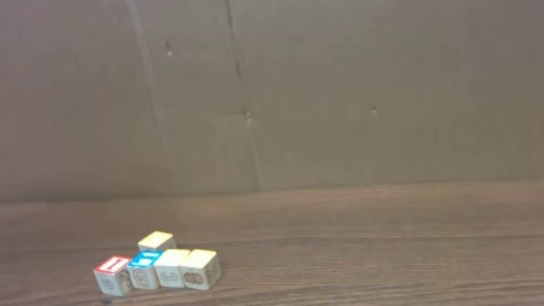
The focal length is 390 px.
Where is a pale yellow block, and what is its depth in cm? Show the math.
Pixel: (167, 264)
Opposite edges: (167, 285), (172, 249)
Apparent size = sqrt((172 - 167)**2 + (285 - 249)**2) = 36 px
Real size ~ 3.9 cm
Distance from the camera = focal length * real size / apparent size = 390 * 3.9 / 36 = 42.2 cm
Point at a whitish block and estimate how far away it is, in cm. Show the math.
Pixel: (111, 272)
Opposite edges: (111, 257), (113, 294)
Apparent size = sqrt((113 - 111)**2 + (294 - 257)**2) = 37 px
Real size ~ 4.1 cm
Distance from the camera = focal length * real size / apparent size = 390 * 4.1 / 37 = 43.2 cm
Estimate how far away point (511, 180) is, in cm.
59.5
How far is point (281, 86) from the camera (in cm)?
57.4
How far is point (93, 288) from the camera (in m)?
0.44
